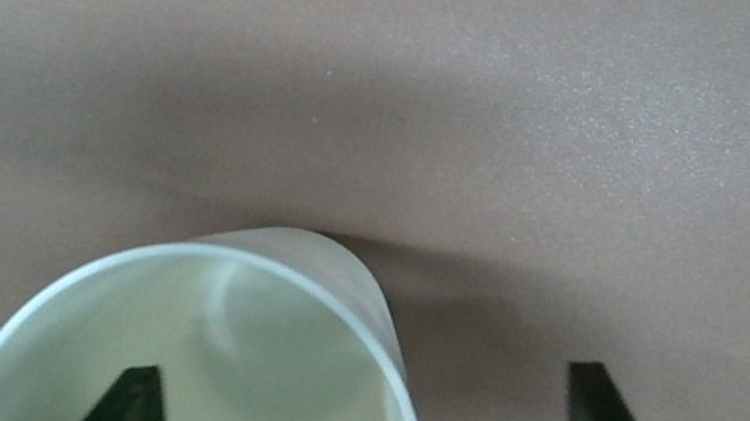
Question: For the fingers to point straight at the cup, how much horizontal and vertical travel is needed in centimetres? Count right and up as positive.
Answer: [-2.8, 0.2]

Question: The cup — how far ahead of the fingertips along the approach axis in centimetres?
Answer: 2.6

